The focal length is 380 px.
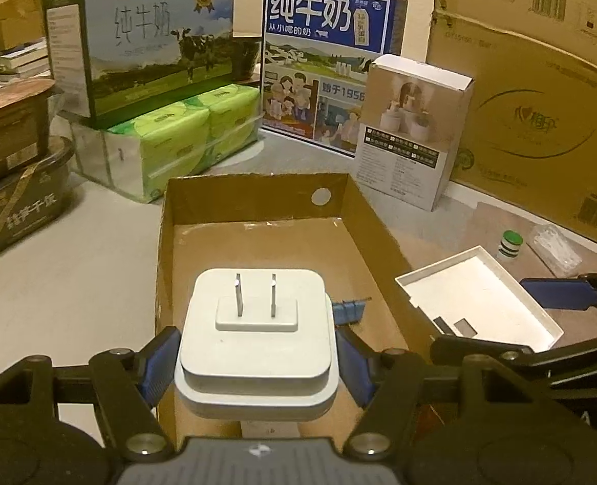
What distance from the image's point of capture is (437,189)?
498mm

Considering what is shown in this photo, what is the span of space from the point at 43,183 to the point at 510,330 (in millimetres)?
475

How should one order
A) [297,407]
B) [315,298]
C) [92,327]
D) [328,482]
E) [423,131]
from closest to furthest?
[328,482]
[297,407]
[315,298]
[92,327]
[423,131]

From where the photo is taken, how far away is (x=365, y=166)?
0.541m

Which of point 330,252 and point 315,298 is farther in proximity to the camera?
point 330,252

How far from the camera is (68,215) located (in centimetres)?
42.8

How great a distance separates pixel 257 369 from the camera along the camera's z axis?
0.383ft

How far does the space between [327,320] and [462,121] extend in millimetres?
464

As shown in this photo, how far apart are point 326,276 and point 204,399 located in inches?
11.02

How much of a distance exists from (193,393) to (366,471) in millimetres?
80

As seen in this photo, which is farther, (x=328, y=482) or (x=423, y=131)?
(x=423, y=131)

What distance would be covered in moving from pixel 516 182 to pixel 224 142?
0.475 m

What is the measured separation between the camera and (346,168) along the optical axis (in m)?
0.593

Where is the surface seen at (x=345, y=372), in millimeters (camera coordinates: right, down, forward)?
(17, 44, 126)

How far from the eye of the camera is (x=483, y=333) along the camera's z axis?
18.8cm

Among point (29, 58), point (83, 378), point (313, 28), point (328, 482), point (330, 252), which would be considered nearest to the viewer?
point (328, 482)

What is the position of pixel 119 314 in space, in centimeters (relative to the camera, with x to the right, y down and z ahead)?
(-16.3, 6.7, 31.9)

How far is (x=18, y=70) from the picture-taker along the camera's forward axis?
0.796 metres

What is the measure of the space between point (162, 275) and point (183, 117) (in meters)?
0.263

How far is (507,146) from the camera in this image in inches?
20.90

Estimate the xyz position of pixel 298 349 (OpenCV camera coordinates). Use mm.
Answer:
(0, 35, 124)

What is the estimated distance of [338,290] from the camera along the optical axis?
0.376m

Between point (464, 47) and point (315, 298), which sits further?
point (464, 47)
